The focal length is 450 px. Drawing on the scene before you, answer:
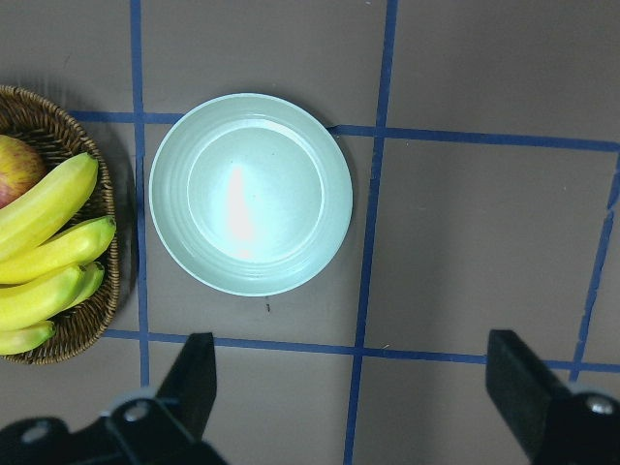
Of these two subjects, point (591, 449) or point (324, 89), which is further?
point (324, 89)

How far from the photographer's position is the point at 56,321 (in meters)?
0.486

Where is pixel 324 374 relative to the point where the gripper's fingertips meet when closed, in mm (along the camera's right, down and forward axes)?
(-5, 122, 348)

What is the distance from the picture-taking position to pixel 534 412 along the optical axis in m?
0.113

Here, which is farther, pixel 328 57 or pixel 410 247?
pixel 410 247

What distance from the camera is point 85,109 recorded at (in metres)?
0.447

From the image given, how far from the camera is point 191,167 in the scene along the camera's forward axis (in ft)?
1.467

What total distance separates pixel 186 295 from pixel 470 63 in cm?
37.1

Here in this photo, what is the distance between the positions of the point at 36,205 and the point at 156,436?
1.221 ft

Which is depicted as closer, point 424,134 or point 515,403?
point 515,403

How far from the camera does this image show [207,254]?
1.522 feet

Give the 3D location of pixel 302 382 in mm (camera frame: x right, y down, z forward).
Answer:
(-17, 170, 511)

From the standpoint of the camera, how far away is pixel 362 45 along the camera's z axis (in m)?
0.426

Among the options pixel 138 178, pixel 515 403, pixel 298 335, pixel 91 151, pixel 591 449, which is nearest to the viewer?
pixel 591 449

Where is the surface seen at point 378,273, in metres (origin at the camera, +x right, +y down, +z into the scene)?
(0.064, 0.045, 0.478)

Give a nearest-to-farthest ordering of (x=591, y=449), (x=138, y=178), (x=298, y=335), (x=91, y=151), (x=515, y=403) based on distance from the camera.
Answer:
(x=591, y=449)
(x=515, y=403)
(x=91, y=151)
(x=138, y=178)
(x=298, y=335)

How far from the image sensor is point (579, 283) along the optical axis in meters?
0.474

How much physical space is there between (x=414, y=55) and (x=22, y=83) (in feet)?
1.251

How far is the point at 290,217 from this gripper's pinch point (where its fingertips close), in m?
0.307

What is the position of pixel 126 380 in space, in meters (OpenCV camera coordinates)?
(-0.219, 0.171, 0.517)

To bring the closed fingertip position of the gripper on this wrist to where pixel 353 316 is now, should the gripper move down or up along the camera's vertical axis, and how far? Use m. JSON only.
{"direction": "down", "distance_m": 0.054}

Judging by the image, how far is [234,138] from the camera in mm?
440

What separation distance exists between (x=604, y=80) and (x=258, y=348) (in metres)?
0.440

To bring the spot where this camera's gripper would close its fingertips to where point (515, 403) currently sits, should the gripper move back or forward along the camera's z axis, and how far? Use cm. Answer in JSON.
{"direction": "back", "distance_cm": 3.6}

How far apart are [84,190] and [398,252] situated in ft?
1.004

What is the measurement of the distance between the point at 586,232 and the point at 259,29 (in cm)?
38.3

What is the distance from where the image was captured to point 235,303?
490mm
